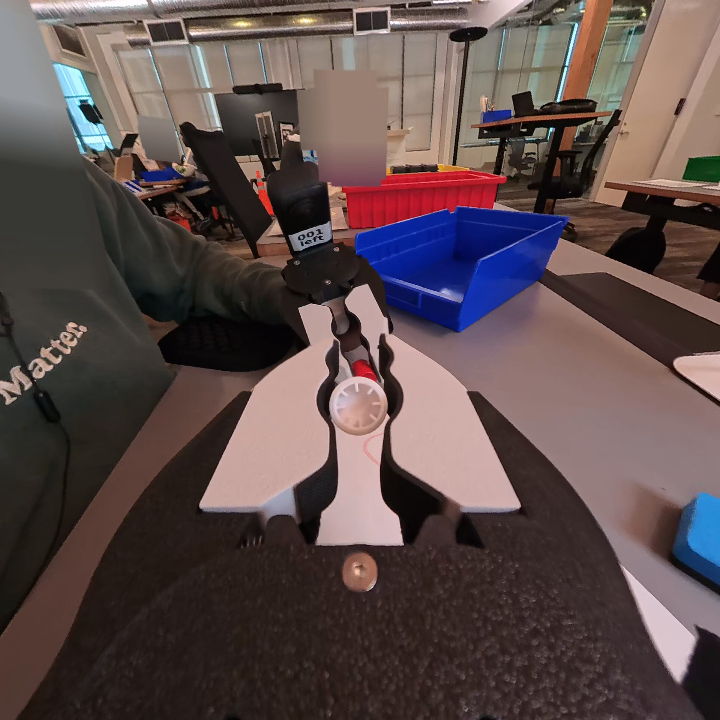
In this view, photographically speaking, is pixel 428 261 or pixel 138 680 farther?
pixel 428 261

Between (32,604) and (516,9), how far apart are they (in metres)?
6.950

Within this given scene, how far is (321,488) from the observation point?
0.071 m

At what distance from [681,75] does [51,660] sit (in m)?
6.149

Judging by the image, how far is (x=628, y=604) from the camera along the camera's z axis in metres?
0.049

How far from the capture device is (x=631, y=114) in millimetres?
4029

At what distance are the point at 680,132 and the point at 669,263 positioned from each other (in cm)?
234.4

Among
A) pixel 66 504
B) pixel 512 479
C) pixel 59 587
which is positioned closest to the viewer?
pixel 512 479

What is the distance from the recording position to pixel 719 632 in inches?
6.18

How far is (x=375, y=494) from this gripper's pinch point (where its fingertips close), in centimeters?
13.8

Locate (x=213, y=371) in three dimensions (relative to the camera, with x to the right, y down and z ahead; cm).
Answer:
(-18.0, 1.4, 37.1)

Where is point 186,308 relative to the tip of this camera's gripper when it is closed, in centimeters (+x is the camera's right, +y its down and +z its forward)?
(-25.6, -6.8, 30.3)

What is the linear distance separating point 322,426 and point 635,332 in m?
0.483

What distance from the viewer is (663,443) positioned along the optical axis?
0.253 m

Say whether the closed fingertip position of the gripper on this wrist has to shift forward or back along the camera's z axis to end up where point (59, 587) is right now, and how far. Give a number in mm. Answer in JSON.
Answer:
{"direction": "forward", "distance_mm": 45}

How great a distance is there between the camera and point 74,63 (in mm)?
4662

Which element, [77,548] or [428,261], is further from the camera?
[428,261]

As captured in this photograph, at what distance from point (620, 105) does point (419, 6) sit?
361.1 cm

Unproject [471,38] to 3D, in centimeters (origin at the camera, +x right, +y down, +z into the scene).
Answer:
(128.4, -370.9, 348.8)

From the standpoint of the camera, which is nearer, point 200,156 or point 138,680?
point 138,680

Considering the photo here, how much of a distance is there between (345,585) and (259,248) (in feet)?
2.693

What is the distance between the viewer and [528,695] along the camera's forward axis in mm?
38

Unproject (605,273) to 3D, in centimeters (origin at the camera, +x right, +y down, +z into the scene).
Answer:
(44.7, -15.7, 55.1)

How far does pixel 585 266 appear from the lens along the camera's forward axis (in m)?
0.586

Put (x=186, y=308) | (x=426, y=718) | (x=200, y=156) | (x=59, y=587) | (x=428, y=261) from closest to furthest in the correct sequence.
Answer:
1. (x=426, y=718)
2. (x=59, y=587)
3. (x=186, y=308)
4. (x=428, y=261)
5. (x=200, y=156)

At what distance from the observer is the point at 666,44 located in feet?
11.747

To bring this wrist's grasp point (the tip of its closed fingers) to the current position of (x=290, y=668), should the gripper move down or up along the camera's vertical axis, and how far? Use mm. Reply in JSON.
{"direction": "down", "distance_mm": 49}
